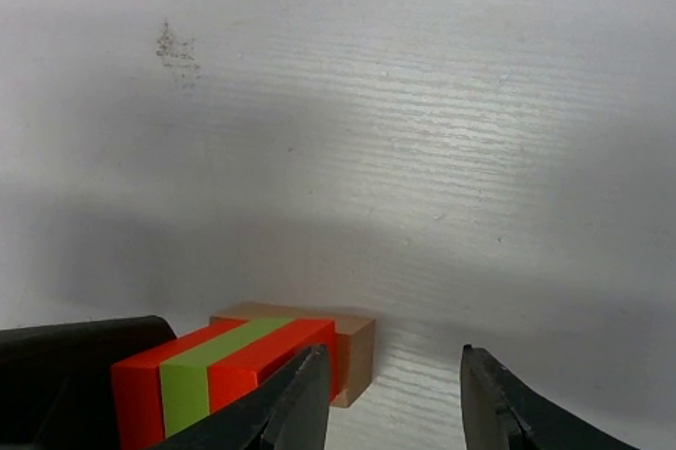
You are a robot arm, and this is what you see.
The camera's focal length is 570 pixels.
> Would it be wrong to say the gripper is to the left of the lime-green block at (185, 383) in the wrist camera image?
Yes.
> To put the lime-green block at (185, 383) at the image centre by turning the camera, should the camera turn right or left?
Left.
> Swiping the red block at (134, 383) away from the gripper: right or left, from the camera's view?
Left.
